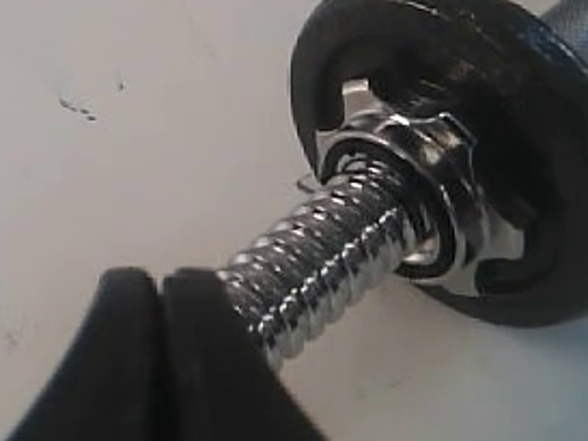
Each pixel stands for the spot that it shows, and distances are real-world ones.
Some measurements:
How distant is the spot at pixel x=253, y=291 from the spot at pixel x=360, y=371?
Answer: 7.4 centimeters
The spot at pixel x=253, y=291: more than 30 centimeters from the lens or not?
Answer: No
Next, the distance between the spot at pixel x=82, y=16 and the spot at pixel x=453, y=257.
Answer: 16.3 centimeters
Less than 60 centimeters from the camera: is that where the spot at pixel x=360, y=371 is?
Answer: Yes
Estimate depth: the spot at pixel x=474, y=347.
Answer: 27.6 centimeters
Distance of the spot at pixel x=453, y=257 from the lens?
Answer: 24.2 centimeters
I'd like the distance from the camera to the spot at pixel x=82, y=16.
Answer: 34.3 centimeters
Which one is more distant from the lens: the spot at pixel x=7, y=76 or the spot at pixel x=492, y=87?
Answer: The spot at pixel x=7, y=76
